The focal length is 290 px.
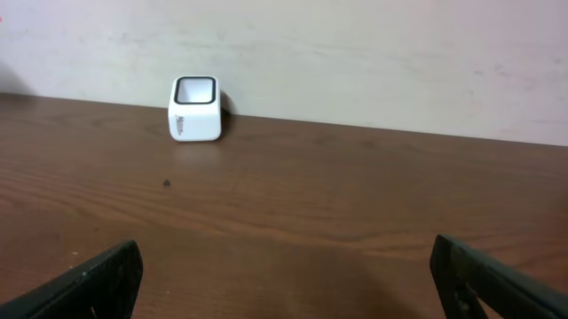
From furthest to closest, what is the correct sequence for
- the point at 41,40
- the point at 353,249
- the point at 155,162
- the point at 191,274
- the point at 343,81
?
the point at 41,40, the point at 343,81, the point at 155,162, the point at 353,249, the point at 191,274

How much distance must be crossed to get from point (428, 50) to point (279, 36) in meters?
0.260

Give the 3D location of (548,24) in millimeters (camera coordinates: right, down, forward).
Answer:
(416, -210, 447)

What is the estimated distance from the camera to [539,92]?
497 mm

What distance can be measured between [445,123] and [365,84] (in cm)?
17.4

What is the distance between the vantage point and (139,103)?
63.6 centimetres

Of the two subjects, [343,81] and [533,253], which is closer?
[533,253]

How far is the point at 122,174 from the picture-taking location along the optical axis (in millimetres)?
419

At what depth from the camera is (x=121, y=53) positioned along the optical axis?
1.916ft

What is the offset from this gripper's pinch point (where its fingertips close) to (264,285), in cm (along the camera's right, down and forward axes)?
(-1.6, 8.7, 17.9)

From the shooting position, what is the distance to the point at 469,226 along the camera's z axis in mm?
358

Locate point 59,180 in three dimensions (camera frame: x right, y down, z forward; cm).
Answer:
(-31.0, 3.1, 39.9)

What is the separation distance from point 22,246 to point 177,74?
395 millimetres

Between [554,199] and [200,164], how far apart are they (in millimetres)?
525

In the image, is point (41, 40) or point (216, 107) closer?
point (216, 107)

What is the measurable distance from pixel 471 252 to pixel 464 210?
0.365 meters

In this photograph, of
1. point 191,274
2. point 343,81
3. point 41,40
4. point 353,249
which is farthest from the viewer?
point 41,40

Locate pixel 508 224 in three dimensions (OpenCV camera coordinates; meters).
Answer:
(0.289, 0.084, 0.362)

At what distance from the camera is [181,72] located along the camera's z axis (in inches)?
22.98

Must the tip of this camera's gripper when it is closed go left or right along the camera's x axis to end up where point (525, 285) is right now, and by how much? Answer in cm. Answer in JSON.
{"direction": "right", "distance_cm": 5.2}

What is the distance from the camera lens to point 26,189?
1.242 feet

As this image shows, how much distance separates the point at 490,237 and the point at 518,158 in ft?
0.866

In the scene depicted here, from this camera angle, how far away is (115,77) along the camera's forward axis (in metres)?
0.613

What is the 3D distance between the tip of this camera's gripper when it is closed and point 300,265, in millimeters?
216

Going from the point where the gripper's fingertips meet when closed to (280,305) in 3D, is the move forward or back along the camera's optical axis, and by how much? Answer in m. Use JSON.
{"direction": "forward", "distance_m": 0.163}

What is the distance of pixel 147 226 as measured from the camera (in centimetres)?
33.3
